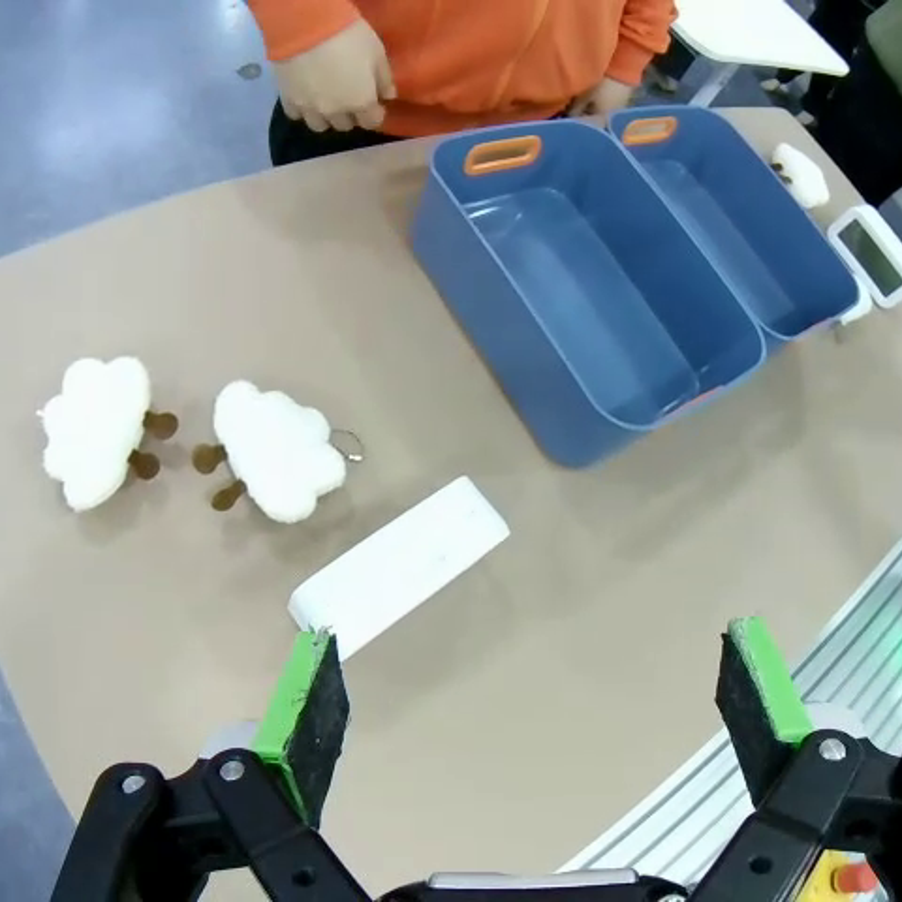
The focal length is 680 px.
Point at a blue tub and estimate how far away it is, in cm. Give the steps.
Location: (602, 320)
Endpoints: (481, 132), (668, 418)
Size in the image = sqrt((668 - 481)^2 + (418 - 132)^2) = 342 px
True size ≈ 29.4 cm
Depth = focal length * true size / size in the image = 680 * 29.4 / 342 = 58.5 cm
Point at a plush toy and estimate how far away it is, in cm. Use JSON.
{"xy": [96, 423], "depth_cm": 37.0}
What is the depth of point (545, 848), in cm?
41.5
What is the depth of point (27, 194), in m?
1.329
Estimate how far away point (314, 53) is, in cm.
41.1
